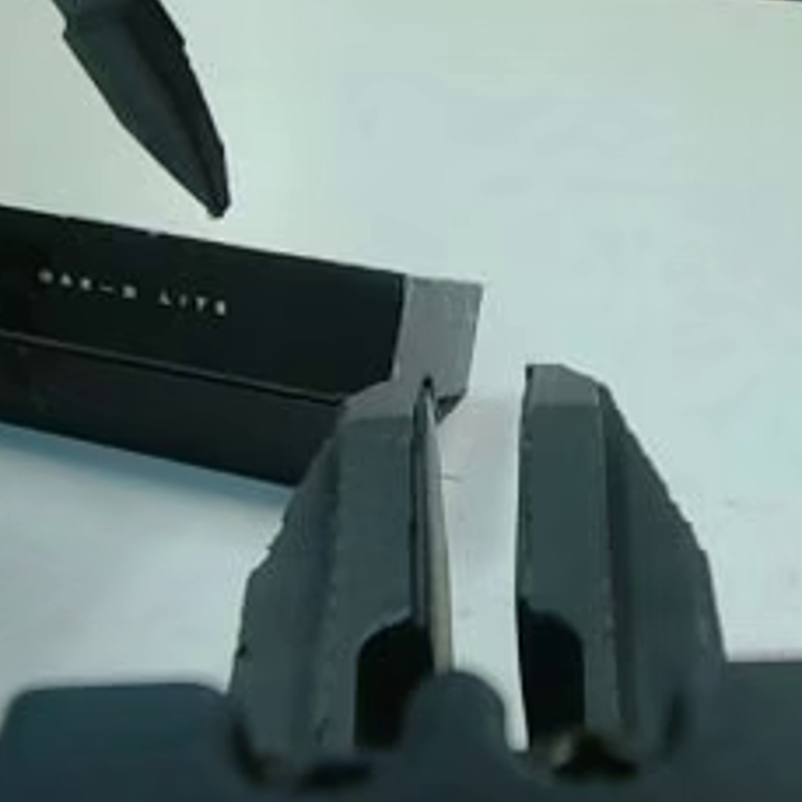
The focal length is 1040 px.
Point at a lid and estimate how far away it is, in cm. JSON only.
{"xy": [187, 341], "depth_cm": 21.4}
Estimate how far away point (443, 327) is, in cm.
22.2
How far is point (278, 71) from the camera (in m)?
0.479
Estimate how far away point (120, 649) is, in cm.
17.8
